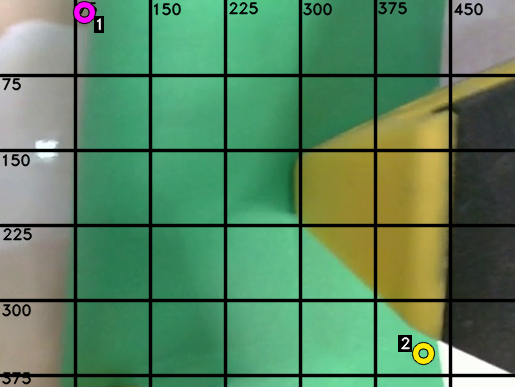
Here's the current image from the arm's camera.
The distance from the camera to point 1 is 0.081 meters.
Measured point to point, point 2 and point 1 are 0.117 meters apart.
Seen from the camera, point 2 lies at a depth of 0.136 meters.
